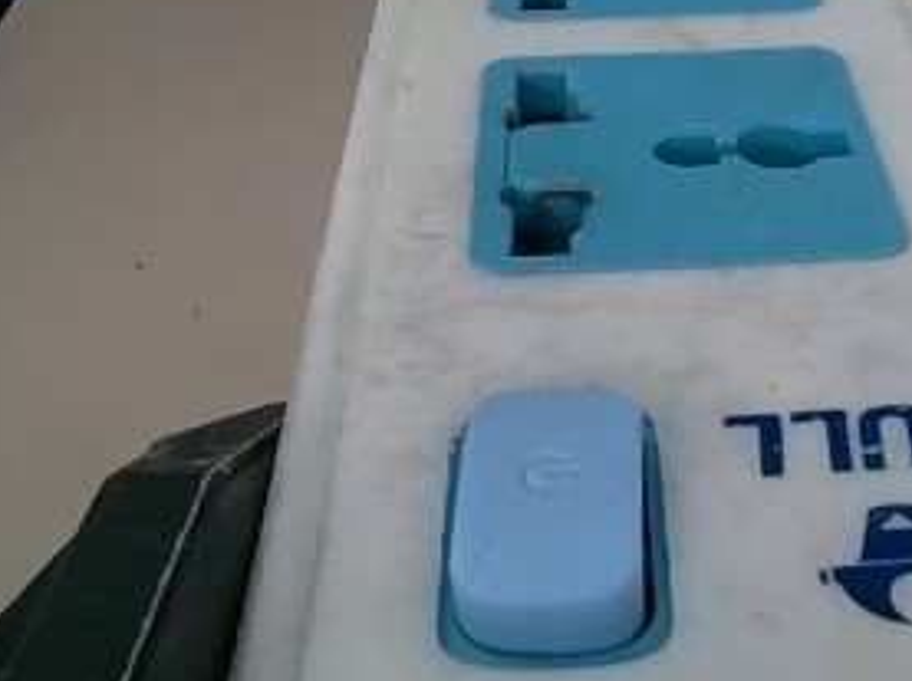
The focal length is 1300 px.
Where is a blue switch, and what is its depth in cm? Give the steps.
Location: (544, 537)
Edges: (449, 523), (643, 523)
Span in the image = 643 - 449 = 194 px
Actual span ≈ 1.0 cm
Distance from the camera = focal length · actual span / span in the image = 1300 · 1.0 / 194 = 6.7 cm
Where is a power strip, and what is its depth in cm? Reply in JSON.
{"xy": [742, 610], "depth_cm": 6.8}
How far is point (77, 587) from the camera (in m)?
0.068
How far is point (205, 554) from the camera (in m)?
0.072
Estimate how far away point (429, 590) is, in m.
0.069
